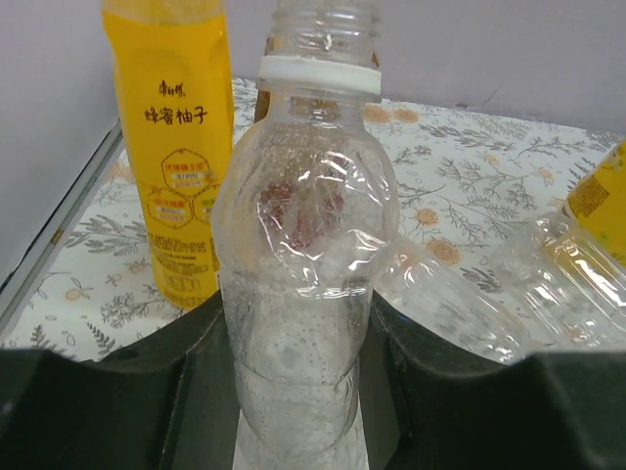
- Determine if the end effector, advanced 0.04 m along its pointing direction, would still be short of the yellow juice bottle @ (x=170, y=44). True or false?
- true
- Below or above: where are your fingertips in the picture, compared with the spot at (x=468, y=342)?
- above
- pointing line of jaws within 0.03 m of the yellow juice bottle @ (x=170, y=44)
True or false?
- false
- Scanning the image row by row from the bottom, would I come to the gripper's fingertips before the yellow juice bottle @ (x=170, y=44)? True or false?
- true
